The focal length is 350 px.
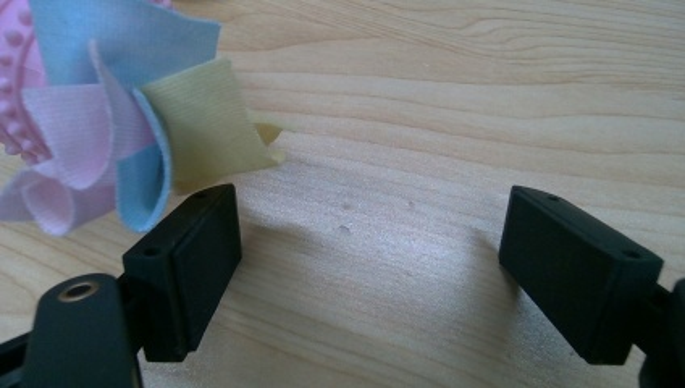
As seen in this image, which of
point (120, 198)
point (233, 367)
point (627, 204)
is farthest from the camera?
point (627, 204)

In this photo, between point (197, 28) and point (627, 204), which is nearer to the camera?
point (197, 28)

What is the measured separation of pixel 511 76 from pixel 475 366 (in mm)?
105

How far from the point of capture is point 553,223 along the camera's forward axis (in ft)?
0.24

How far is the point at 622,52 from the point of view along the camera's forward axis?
0.14 metres

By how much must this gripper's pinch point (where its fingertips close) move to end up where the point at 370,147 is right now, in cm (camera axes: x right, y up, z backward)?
(0.1, 2.2, -0.7)

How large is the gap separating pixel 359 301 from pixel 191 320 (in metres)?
0.05

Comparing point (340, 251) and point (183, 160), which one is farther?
point (340, 251)

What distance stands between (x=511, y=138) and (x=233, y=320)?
0.11 metres

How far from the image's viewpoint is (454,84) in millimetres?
133

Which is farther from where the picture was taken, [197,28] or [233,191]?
[233,191]

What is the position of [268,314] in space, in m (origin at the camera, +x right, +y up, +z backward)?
(-0.020, -0.032, -0.094)

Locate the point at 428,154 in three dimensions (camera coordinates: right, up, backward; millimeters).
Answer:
(29, 13, -118)

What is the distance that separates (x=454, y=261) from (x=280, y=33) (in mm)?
114

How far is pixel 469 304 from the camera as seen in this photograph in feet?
0.31

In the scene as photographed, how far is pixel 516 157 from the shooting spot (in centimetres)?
11.8

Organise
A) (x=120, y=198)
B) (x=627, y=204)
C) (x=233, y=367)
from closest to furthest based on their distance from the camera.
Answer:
(x=120, y=198), (x=233, y=367), (x=627, y=204)

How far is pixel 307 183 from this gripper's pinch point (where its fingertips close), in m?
0.02

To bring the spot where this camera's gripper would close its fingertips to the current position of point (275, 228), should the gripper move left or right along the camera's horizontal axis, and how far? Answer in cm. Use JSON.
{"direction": "left", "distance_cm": 2.9}

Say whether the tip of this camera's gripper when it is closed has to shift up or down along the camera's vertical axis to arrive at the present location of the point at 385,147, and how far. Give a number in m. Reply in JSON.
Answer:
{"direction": "up", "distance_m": 0.022}

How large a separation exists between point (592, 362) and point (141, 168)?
0.09m

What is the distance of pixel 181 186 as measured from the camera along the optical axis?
71 millimetres

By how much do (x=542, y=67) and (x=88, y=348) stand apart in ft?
0.53

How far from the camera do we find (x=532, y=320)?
0.09 m

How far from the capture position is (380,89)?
13.2cm

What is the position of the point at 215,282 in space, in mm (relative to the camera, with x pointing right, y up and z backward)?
(-28, -19, -76)

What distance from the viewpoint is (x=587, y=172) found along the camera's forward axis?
115mm
